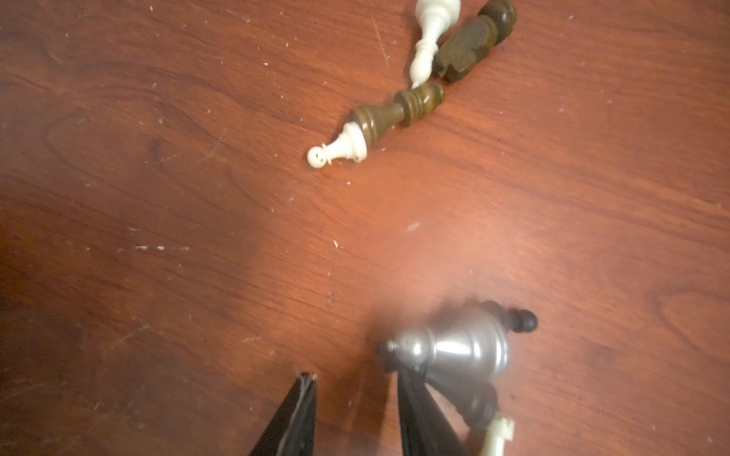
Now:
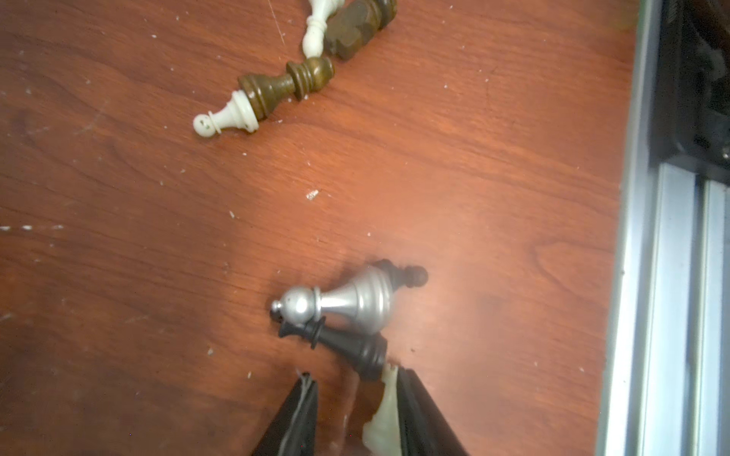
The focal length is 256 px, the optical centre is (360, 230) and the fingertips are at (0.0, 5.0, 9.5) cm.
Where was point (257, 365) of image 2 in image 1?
[357, 394]
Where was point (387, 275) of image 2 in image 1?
[500, 322]
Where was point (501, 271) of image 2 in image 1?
[616, 321]
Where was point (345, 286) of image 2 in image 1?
[455, 330]
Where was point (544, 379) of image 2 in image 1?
[662, 445]
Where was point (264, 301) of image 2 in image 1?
[364, 332]
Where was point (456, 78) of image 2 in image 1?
[574, 100]
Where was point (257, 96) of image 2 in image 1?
[370, 128]
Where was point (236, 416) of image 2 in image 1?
[339, 441]
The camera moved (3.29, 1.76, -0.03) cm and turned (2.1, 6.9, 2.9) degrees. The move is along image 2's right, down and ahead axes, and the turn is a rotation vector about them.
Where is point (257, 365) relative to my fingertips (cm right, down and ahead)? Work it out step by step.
In image 1: (357, 394)
Lens distortion: small
With the camera's turn undone = (357, 394) rotated by (-2.1, -6.9, -2.9) degrees = (334, 409)
Parallax in x = 334 - 257 = 77 px
Pixels from centre = 334 - 360 = -26 px
Depth = (focal length · move right - pixels from centre · move ahead) / parallax = (256 · 3.29 - (-26) · (-0.03)) / 77 = (842.24 - 0.78) / 77 = 841.46 / 77 = 10.9 cm
Right of the camera ≈ -4.4 cm
Down from the camera ≈ 5.4 cm
Offset = (right, down, depth) - fingertips = (-4.4, 5.4, 10.9) - (0.0, 5.0, 9.5) = (-4.4, 0.4, 1.4) cm
Is that point where the fingertips would close? maybe
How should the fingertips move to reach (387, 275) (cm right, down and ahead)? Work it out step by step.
In image 1: (500, 322)
Lens distortion: small
With the camera's turn undone = (500, 322) rotated by (-2.1, -6.9, -2.9) degrees = (468, 321)
Parallax in x = 468 - 387 = 81 px
Pixels from centre = 468 - 360 = 108 px
Depth = (focal length · move right - pixels from centre · move ahead) / parallax = (256 · 3.29 - 108 · (-0.03)) / 81 = (842.24 - (-3.24)) / 81 = 845.48 / 81 = 10.4 cm
Right of the camera = (x - centre x) · depth / focal length = (387 - 360) · 10.4 / 256 = 1.1 cm
Down from the camera = (y - centre y) · depth / focal length = (275 - 230) · 10.4 / 256 = 1.8 cm
Offset = (right, down, depth) - fingertips = (1.1, 1.8, 10.4) - (0.0, 5.0, 9.5) = (1.1, -3.2, 0.9) cm
Is that point where the fingertips would close? no
